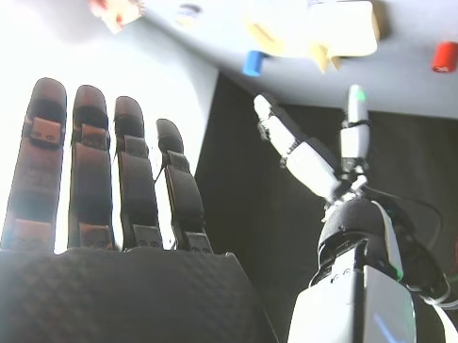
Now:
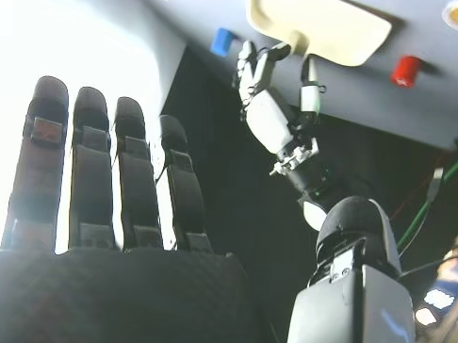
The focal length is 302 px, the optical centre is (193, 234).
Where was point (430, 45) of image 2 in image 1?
out of view
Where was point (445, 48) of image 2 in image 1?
out of view
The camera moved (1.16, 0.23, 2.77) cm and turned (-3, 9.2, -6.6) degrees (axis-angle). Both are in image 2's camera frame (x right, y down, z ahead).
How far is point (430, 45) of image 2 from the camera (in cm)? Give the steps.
In image 1: out of view, so can't triangulate
Estimated depth: about 36.6 cm
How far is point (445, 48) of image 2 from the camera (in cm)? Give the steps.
In image 1: out of view, so can't triangulate
Estimated depth: about 35.9 cm
